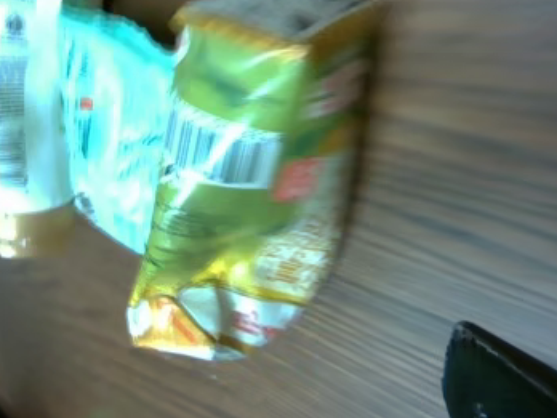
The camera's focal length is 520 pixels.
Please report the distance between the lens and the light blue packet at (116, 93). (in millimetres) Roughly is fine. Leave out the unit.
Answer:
197
